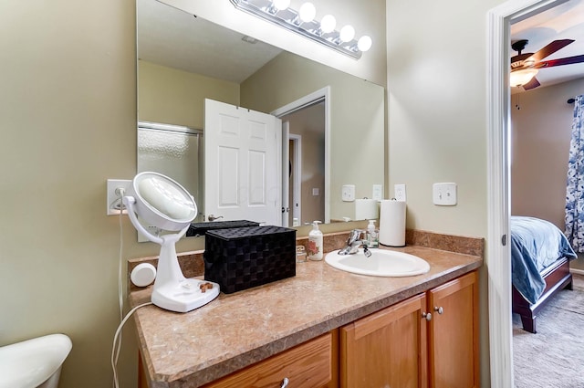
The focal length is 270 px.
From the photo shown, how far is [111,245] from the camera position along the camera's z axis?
0.85 meters

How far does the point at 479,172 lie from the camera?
1.28 meters

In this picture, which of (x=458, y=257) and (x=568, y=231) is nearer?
(x=458, y=257)

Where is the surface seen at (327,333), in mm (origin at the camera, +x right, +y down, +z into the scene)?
(92, 365, 709)

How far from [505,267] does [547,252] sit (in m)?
1.85

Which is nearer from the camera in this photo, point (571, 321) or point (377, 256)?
point (377, 256)

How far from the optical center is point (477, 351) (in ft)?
4.11

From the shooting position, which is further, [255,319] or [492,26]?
[492,26]

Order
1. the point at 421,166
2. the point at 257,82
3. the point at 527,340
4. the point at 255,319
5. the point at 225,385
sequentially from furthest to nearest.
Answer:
the point at 527,340 → the point at 421,166 → the point at 257,82 → the point at 255,319 → the point at 225,385

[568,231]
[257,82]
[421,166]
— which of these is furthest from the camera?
[568,231]

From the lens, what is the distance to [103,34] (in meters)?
0.86

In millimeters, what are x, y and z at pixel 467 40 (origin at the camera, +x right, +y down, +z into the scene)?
(864, -754, 1334)

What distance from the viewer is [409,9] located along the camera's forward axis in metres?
1.59

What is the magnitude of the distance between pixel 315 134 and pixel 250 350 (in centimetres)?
115

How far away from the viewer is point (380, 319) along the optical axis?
82cm

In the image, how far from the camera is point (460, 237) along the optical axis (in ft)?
4.40

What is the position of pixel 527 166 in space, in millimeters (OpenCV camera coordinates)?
(3378, -392, 3883)

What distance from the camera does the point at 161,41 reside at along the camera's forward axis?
3.20 feet

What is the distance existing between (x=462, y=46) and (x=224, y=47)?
45.7 inches

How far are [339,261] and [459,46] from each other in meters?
1.23

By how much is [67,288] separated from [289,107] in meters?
1.13

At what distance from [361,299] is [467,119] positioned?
1081 millimetres

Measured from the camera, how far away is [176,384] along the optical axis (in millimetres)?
472
